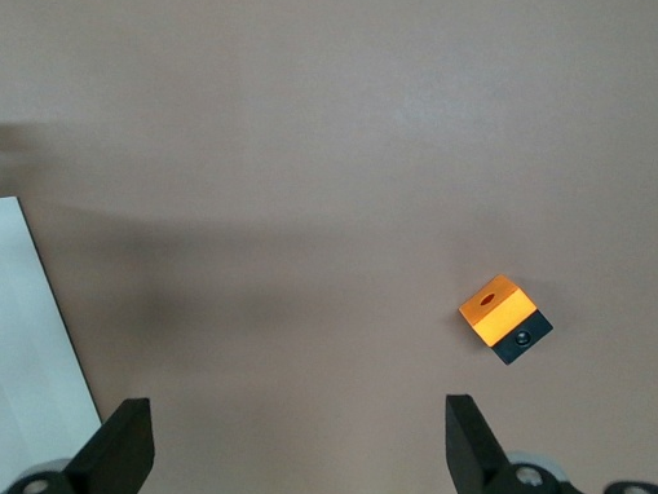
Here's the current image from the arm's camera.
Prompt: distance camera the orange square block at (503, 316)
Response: 58.6 centimetres.

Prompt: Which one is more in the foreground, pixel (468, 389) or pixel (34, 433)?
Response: Pixel (34, 433).

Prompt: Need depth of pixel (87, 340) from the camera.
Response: 68.7 centimetres.

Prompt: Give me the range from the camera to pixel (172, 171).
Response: 64.1 centimetres.

